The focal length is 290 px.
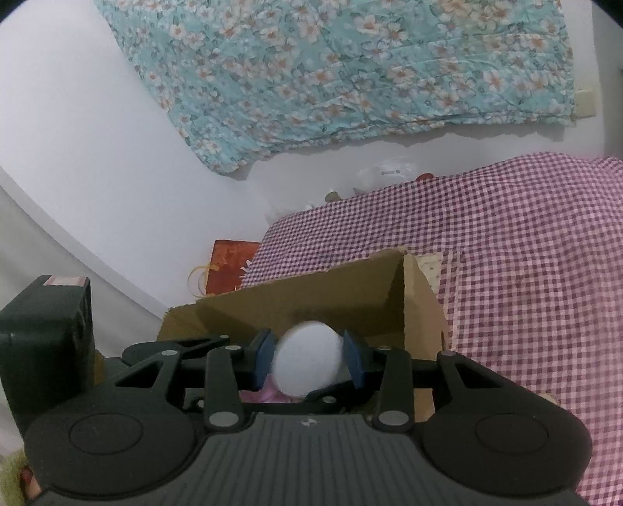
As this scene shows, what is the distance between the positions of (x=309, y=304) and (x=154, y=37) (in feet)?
2.936

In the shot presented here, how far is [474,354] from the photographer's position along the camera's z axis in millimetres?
187

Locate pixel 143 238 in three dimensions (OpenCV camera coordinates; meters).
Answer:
(-0.480, -0.066, 0.731)

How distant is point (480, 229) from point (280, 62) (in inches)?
25.31

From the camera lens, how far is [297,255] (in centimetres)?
39.1

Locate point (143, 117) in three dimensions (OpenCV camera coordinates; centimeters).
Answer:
(-53.5, -46.2, 72.8)

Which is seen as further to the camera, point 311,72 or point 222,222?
point 222,222

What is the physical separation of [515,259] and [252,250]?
0.766 m

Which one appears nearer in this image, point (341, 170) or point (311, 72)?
point (311, 72)

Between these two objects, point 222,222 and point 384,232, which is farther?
point 222,222

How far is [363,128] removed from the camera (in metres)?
0.720

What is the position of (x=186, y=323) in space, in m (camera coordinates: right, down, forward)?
(-0.150, 0.076, 0.323)

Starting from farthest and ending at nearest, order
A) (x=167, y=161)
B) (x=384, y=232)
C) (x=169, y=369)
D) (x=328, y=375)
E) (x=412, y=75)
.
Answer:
1. (x=167, y=161)
2. (x=412, y=75)
3. (x=384, y=232)
4. (x=328, y=375)
5. (x=169, y=369)

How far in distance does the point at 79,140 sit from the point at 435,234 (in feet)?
2.883

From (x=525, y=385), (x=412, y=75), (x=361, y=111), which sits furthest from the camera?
(x=361, y=111)

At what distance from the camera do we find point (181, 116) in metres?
0.809

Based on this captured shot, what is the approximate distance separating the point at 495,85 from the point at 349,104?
1.251 ft

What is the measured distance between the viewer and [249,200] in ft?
3.519

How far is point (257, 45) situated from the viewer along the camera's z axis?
1.868ft

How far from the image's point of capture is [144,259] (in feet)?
2.388

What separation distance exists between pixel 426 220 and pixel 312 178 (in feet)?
2.333

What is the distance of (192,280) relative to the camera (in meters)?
0.850

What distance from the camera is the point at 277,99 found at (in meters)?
0.705
